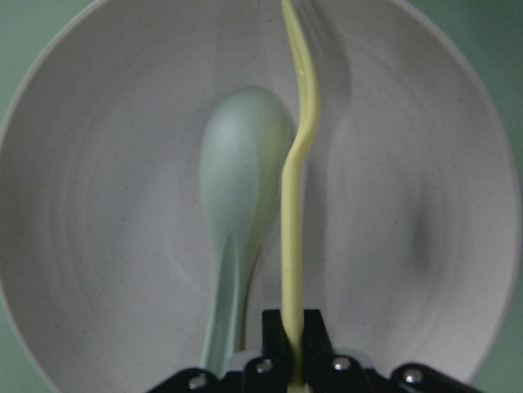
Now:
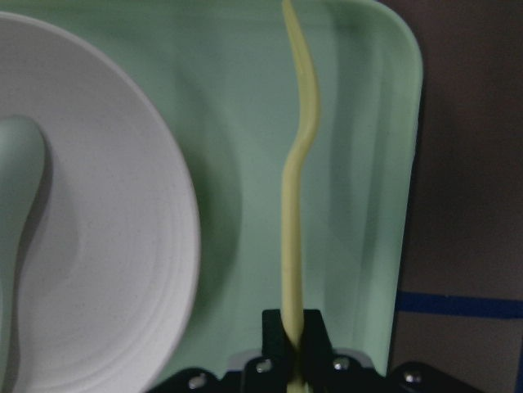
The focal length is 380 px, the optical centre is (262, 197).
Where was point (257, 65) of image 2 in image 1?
out of view
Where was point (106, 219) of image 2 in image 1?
[361, 213]
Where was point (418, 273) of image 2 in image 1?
out of view
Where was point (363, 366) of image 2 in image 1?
on the gripper
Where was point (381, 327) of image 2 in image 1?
out of view
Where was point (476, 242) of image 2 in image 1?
out of view
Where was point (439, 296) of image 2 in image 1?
out of view
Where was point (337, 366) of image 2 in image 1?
on the gripper
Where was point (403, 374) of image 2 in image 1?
on the gripper
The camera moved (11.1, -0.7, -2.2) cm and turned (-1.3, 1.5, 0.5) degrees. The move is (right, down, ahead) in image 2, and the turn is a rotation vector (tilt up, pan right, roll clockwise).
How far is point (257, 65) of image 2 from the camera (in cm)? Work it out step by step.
Match in image 1: out of view, so can't triangulate
Depth by eye ≈ 17.5 cm
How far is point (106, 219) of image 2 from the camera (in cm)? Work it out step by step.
Match in image 1: (361, 213)
Lens distortion: small
With the camera's turn undone = (361, 213) rotated by (1.3, -1.5, -0.5) degrees = (350, 203)
Disparity in x = 350 - 106 = 244 px
Pixels from centre = 350 - 262 = 88 px
Depth = (focal length · move right - pixels from centre · move ahead) / disparity = (380 · 11.1 - 88 · (-2.2)) / 244 = (4218 - (-193.6)) / 244 = 4411.6 / 244 = 18.1 cm
